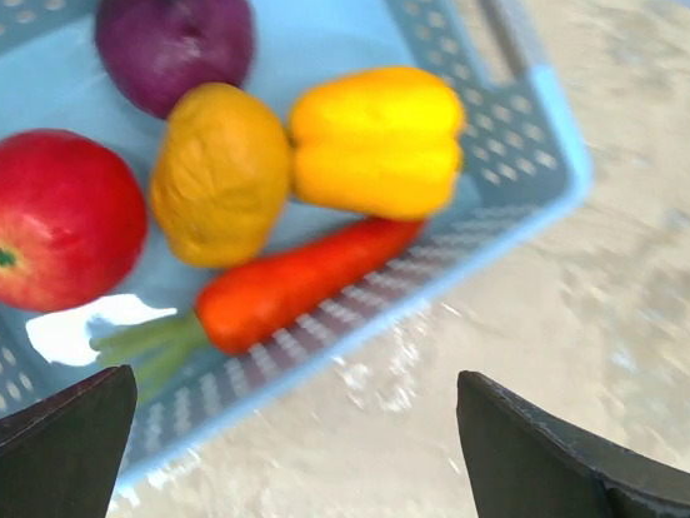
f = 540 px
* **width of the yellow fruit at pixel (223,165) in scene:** 0.057 m
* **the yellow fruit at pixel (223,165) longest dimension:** 0.083 m
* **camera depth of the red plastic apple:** 0.208 m
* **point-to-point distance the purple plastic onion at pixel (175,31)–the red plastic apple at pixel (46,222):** 0.098 m
